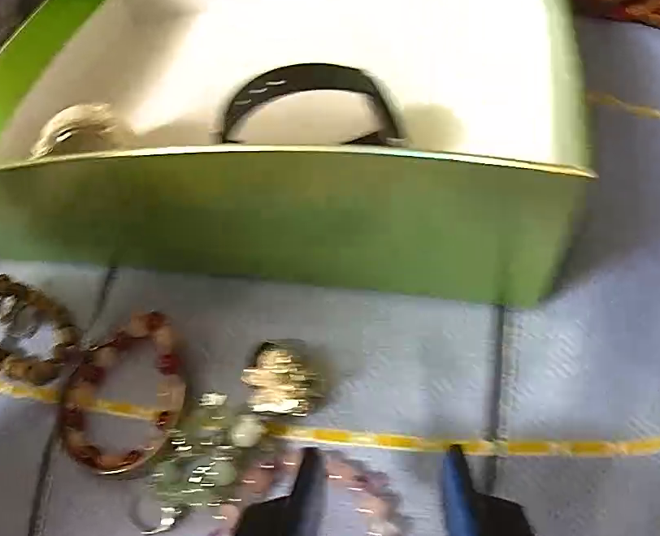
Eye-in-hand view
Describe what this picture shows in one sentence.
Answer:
A gripper's dark fingertips reach toward beaded bracelets and other small trinkets lying in front of an open green box with a pale interior that holds a black band and a gold-coloured item.
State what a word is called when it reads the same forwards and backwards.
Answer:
It is called a palindrome.
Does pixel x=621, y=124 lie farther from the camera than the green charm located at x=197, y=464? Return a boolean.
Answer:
True
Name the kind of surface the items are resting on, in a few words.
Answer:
A grey-blue surface with yellow stripes
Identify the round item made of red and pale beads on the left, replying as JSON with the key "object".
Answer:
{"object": "beaded bracelet"}
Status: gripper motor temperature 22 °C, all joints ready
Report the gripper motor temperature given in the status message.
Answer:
22 °C
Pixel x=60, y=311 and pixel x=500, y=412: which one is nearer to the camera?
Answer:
pixel x=500, y=412
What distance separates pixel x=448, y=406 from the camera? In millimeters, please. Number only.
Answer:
143
